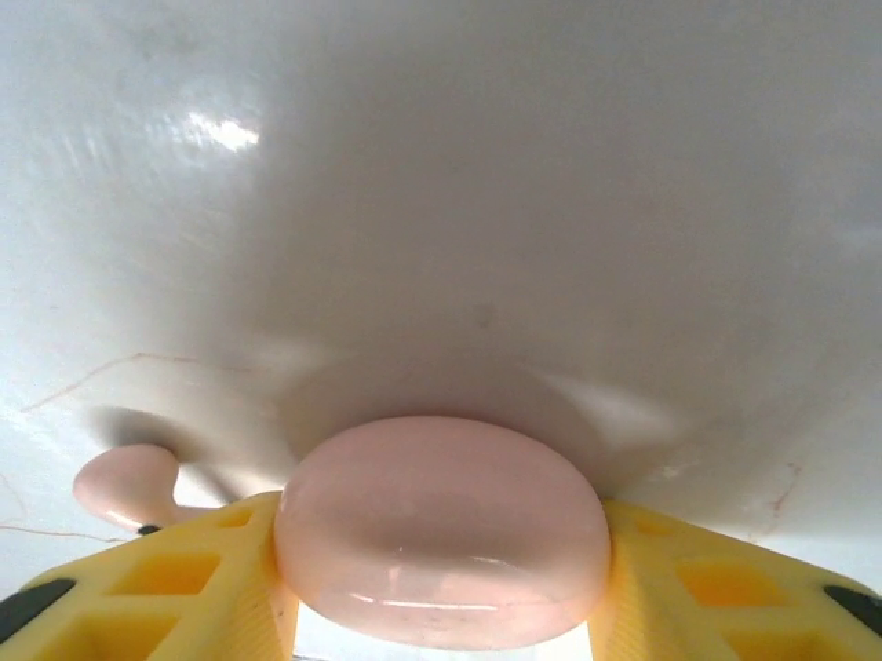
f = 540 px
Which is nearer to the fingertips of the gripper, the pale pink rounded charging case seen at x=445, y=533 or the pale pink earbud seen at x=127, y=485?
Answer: the pale pink rounded charging case
